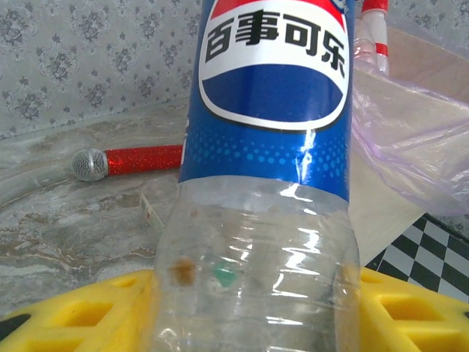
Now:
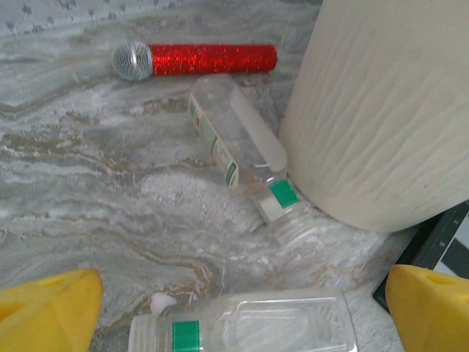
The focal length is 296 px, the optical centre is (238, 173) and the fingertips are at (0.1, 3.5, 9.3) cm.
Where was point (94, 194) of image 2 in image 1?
[51, 291]
